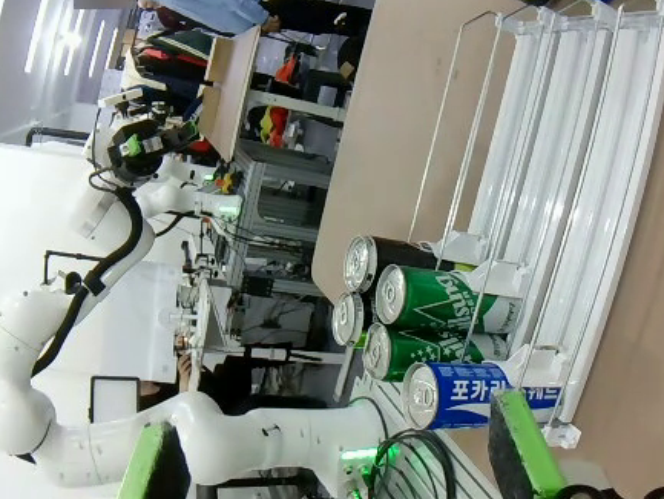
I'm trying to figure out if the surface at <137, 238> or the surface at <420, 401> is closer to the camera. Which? The surface at <420, 401>
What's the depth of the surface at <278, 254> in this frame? Approximately 3.13 meters
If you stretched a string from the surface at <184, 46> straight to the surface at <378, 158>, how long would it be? Approximately 3.50 meters
